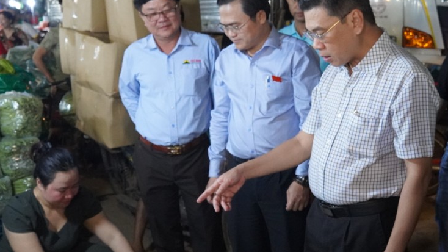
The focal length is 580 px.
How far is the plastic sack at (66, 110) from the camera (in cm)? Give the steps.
Opposite edges: (68, 90), (71, 124)
Actual span ~ 32.9 cm
Apparent span = sqrt((71 - 68)**2 + (124 - 90)**2) = 34 px
Distance from the camera = focal length * actual span / apparent span = 580 * 32.9 / 34 = 561.2 cm
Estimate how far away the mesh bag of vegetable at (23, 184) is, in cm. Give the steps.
Opposite edges: (12, 188), (34, 181)
Actual span ~ 16.4 cm
Apparent span = sqrt((34 - 12)**2 + (188 - 181)**2) = 23 px
Distance from the camera = focal length * actual span / apparent span = 580 * 16.4 / 23 = 413.6 cm
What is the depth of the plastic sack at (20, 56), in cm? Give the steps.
Opposite edges: (6, 55), (32, 55)
Actual span ~ 28.7 cm
Apparent span = 32 - 6 = 26 px
Distance from the camera = focal length * actual span / apparent span = 580 * 28.7 / 26 = 640.2 cm
